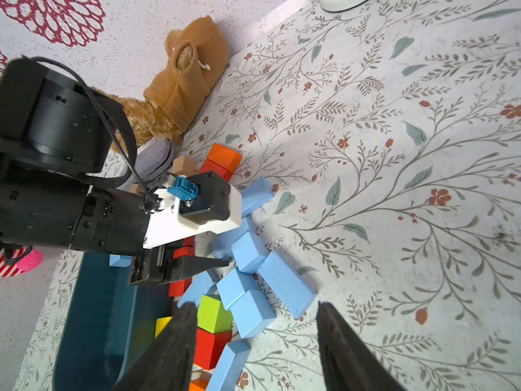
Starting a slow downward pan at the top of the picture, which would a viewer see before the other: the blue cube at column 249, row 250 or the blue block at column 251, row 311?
the blue cube

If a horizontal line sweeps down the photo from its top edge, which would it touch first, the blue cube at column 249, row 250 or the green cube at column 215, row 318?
the blue cube

